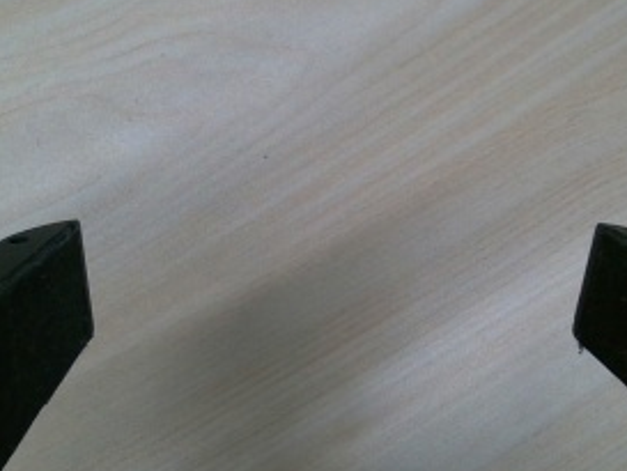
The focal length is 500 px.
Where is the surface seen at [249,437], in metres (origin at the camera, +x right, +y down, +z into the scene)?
(-0.018, 0.055, 0.135)

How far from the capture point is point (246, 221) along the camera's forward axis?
144mm

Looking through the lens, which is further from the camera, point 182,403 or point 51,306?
point 182,403

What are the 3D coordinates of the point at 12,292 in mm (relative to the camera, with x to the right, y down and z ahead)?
(-43, 8, 69)

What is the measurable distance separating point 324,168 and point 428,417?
3.04 inches

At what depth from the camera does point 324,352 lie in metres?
0.14

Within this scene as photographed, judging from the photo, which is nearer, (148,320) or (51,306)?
(51,306)

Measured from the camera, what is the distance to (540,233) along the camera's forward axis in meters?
0.15

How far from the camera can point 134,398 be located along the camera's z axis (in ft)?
0.44

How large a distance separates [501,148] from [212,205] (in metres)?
0.09

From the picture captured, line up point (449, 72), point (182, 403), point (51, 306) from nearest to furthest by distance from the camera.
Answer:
point (51, 306), point (182, 403), point (449, 72)

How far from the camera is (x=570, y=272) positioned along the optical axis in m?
0.15

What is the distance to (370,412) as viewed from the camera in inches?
5.51

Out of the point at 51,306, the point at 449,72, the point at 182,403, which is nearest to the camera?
the point at 51,306

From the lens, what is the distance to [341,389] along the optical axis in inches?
5.51

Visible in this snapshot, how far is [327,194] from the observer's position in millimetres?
147

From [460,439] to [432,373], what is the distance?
20mm

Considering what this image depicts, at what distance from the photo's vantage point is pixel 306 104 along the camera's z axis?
151 millimetres

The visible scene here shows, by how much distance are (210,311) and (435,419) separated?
0.231 ft

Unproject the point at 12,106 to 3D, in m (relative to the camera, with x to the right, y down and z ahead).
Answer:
(-0.087, -0.037, 0.141)

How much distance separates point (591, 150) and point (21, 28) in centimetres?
17.8

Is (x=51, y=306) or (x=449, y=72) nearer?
(x=51, y=306)

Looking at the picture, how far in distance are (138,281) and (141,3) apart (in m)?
0.08
